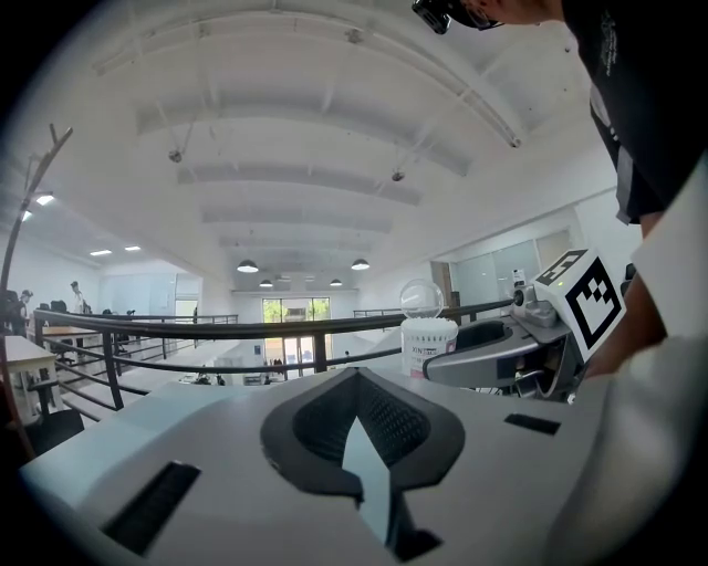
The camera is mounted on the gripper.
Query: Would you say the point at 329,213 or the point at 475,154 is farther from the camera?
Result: The point at 329,213, it's more distant.
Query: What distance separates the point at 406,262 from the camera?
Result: Roughly 16.6 feet from the viewpoint.
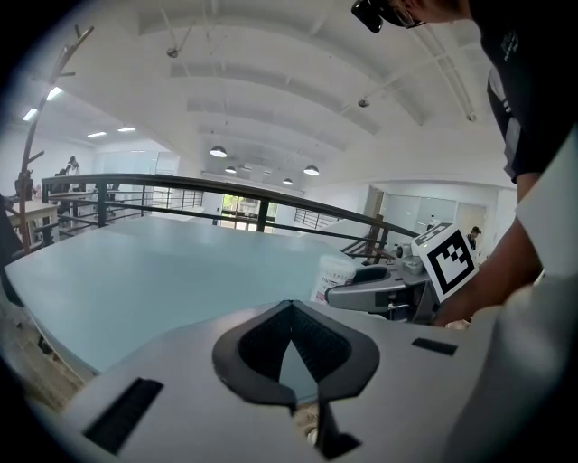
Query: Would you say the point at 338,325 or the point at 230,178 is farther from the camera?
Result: The point at 230,178, it's more distant.
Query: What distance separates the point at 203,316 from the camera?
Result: Roughly 0.6 feet from the viewpoint.
